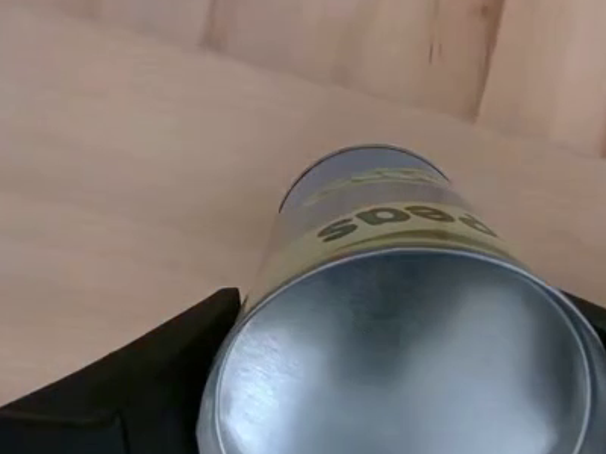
<question>I'm trying to figure out if the spot at [302, 9] or the spot at [497, 161] is closer to the camera. Which? Return JSON.</question>
<answer>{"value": "spot at [497, 161]"}</answer>
<question>I'm trying to figure out if the spot at [462, 141] or the spot at [503, 338] is closer to the camera. Which? Return JSON.</question>
<answer>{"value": "spot at [503, 338]"}</answer>
<question>I'm trying to figure out if the spot at [323, 15] or the spot at [300, 289] is closer to the camera. Which? Return JSON.</question>
<answer>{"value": "spot at [300, 289]"}</answer>
<question>How far away does the spot at [512, 354] sit from the point where this was shot (m)? Return JSON.</question>
<answer>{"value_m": 0.078}</answer>
<question>Give an estimate of the distance between the spot at [462, 141] and the spot at [323, 15]. Give it in m. Return JSON.</question>
<answer>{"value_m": 0.093}</answer>
